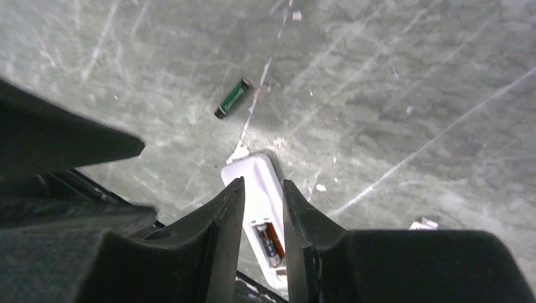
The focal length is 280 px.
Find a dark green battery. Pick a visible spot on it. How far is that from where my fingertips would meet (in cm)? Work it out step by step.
Where the fingertips would meet: pixel (262, 184), depth ~ 14.9 cm
Dark green battery: pixel (239, 91), depth ~ 23.3 cm
Ahead = object depth - fingertip depth = 23.3 - 14.9 = 8.4 cm
Right of the fingertips ~ -2.3 cm
Down from the fingertips ~ -6.9 cm
Total distance = sqrt(ahead**2 + right**2 + down**2) = sqrt(8.4**2 + (-2.3)**2 + (-6.9)**2) = 11.1 cm
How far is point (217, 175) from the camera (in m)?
0.274
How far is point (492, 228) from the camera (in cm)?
20.5
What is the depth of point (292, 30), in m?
0.215
